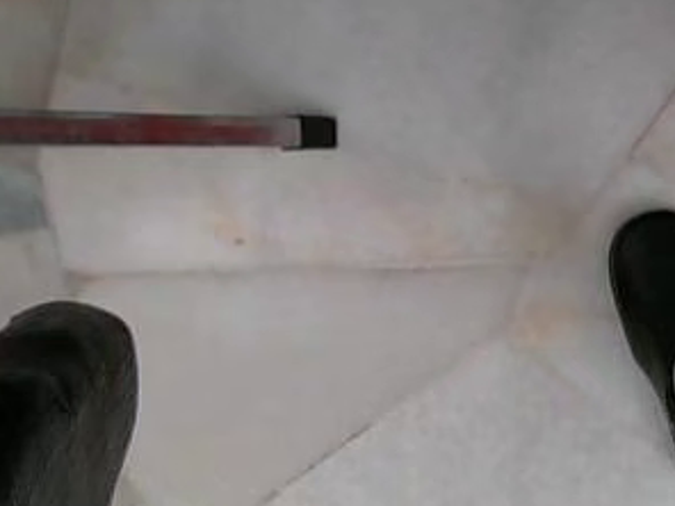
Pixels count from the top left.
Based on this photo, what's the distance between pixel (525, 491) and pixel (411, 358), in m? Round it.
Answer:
0.12 m
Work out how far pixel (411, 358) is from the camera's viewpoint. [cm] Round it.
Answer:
64 cm
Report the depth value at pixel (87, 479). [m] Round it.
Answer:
0.09 m
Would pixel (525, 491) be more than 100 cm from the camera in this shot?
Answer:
No
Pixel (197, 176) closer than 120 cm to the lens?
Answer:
Yes
